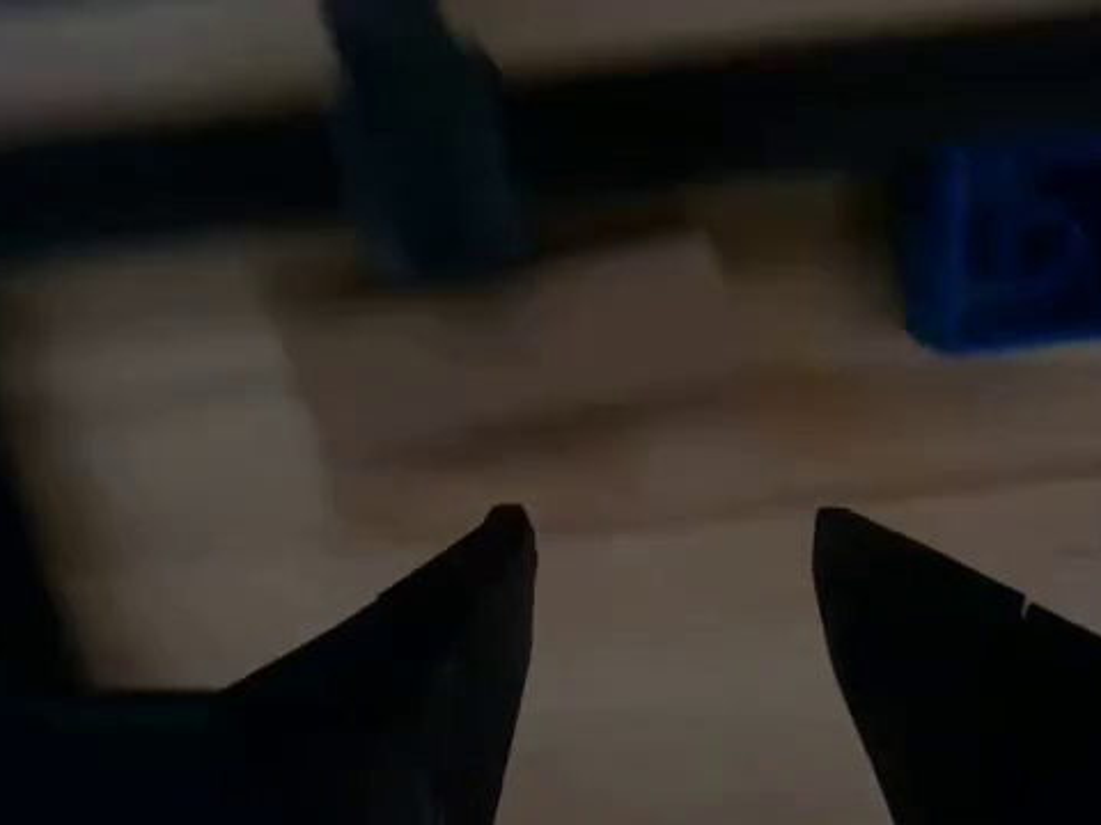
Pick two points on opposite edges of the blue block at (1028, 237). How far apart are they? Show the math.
Actual size ≈ 3.3 cm
Edges: (1022, 136), (1036, 347)
Apparent size = √((1036 − 1022)² + (347 − 136)²) = 211 px
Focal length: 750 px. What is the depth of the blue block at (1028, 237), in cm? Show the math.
Depth = focal length × actual size ÷ apparent size = 750 × 3.3 ÷ 211 = 11.7 cm
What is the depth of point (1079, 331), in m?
0.12
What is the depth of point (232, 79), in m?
0.12
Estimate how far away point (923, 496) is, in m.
0.15
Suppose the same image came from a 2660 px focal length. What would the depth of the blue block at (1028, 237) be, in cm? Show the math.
Depth = focal length × actual size ÷ apparent size = 2660 × 3.3 ÷ 211 = 41.6 cm
